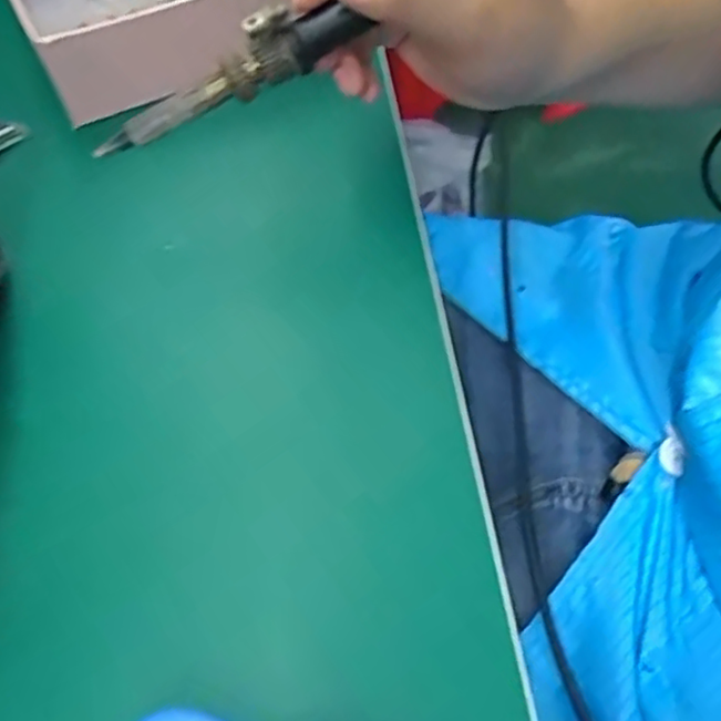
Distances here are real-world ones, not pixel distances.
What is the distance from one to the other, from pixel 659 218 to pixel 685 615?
95.3 centimetres

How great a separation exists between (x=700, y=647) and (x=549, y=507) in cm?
10.1

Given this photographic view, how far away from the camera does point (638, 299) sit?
429 mm

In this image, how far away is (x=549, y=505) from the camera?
0.40 metres

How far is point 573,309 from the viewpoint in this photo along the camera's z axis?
17.38 inches

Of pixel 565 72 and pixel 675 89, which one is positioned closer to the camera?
pixel 565 72

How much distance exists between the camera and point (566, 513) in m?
0.40

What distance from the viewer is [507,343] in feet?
1.45

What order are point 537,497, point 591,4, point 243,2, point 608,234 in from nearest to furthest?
point 591,4 < point 243,2 < point 537,497 < point 608,234

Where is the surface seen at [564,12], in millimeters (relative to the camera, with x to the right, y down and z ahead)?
(88, -150, 298)

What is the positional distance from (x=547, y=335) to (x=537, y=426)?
0.06 meters

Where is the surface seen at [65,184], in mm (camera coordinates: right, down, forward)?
(-149, -90, 367)

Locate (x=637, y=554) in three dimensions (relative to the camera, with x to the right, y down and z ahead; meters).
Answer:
(0.130, 0.090, 0.345)

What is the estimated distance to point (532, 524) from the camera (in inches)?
15.73

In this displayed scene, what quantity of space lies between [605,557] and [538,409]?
0.10 m

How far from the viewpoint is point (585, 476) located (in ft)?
1.33

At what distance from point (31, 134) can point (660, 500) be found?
0.37 m

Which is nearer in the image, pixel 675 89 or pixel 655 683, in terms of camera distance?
pixel 655 683

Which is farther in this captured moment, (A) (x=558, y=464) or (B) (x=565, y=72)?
(A) (x=558, y=464)

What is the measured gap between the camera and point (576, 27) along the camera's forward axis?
304 mm

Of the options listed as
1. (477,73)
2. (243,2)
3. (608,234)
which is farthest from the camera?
(608,234)

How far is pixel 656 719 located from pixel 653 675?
0.02 metres

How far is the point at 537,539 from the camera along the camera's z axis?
1.292ft
